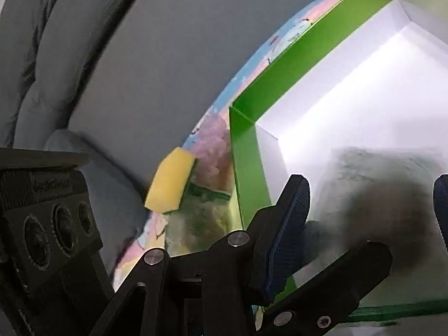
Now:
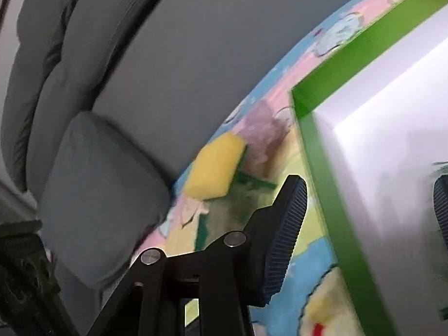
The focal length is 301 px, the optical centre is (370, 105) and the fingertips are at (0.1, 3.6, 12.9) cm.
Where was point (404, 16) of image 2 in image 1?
[340, 22]
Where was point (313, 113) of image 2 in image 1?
[255, 126]
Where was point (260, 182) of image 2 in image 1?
[215, 194]
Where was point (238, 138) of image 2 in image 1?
[187, 153]
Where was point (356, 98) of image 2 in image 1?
[299, 107]
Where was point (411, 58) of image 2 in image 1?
[350, 65]
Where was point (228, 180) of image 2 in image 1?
[178, 194]
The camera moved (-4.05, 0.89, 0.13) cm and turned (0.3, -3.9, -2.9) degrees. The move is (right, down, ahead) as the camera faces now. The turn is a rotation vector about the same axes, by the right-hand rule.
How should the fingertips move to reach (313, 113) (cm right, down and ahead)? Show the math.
In image 1: (255, 126)
Lens distortion: too large to triangulate
Estimated depth ≈ 29.4 cm
Right of the camera = (x - centre x) · depth / focal length = (313 - 370) · 29.4 / 301 = -5.6 cm
Down from the camera = (y - centre y) · depth / focal length = (113 - 105) · 29.4 / 301 = 0.8 cm
Offset = (right, down, depth) - fingertips = (-5.6, 0.8, 29.4) - (0.1, 3.6, 12.9) = (-5.7, -2.8, 16.5) cm
Would closing now pinch that exact spot? no
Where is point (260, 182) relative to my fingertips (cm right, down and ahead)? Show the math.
In image 1: (215, 194)
Lens distortion: too large to triangulate
Estimated depth ≈ 31.6 cm
Right of the camera ≈ -12.4 cm
Down from the camera ≈ 8.8 cm
Offset = (right, down, depth) - fingertips = (-12.4, 8.8, 31.6) - (0.1, 3.6, 12.9) = (-12.5, 5.2, 18.7) cm
Would closing now pinch that exact spot? no
